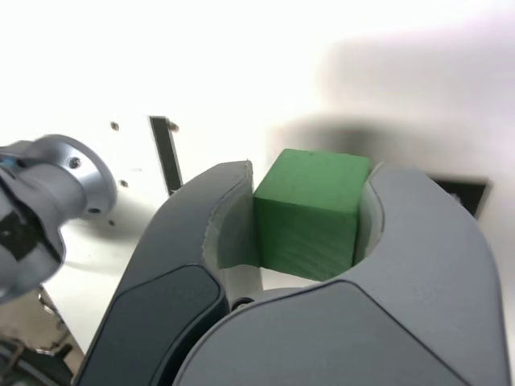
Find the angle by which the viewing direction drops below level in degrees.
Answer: approx. 54 degrees
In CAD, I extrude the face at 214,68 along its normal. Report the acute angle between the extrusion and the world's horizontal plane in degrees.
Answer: approx. 90 degrees
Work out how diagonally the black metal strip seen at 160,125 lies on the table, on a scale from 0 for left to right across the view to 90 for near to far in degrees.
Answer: approx. 85 degrees
